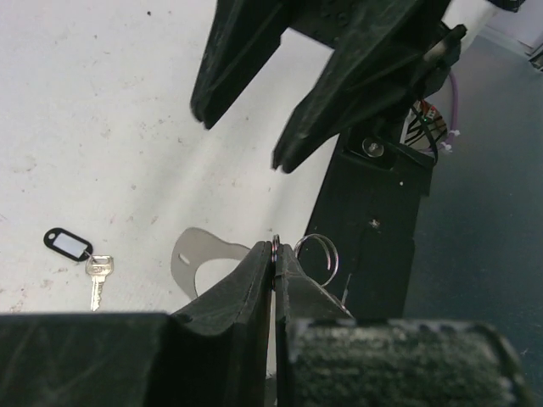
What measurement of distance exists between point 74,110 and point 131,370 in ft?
1.529

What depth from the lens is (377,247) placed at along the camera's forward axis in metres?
0.426

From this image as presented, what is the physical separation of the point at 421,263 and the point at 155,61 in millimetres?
416

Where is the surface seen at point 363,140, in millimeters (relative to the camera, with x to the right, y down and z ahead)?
(121, -83, 478)

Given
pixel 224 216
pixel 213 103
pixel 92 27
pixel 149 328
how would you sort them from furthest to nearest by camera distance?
pixel 92 27 → pixel 224 216 → pixel 213 103 → pixel 149 328

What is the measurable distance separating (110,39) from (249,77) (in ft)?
1.276

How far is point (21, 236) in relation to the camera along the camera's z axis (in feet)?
1.190

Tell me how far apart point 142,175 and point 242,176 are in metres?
0.111

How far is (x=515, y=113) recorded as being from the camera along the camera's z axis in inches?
22.50

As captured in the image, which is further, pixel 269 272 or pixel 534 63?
pixel 534 63

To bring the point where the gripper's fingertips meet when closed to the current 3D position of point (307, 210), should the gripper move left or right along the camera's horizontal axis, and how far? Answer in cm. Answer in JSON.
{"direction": "right", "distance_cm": 4.2}

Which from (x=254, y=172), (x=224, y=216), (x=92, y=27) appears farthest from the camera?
(x=92, y=27)

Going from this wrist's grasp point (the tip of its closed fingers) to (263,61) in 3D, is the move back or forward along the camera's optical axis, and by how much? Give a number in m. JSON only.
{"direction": "forward", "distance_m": 0.031}

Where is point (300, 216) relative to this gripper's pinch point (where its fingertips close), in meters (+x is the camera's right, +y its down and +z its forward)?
(0.033, -0.003, 0.278)

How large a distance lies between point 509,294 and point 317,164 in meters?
0.287

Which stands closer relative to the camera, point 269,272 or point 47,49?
point 269,272

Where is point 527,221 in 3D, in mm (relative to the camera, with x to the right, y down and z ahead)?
(354, 25, 487)

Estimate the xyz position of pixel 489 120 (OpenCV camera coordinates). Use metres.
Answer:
(0.337, -0.128, 0.552)

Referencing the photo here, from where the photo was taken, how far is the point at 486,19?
14.50 inches

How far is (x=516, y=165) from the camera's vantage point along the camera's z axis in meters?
0.525

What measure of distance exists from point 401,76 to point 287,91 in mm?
343

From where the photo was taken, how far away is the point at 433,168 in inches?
19.38

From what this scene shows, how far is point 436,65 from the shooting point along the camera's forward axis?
0.381 m

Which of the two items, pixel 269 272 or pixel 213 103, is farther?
pixel 213 103

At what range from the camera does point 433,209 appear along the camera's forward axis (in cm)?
46.5

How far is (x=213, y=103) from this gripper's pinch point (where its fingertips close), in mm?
67

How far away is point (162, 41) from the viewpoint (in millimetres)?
491
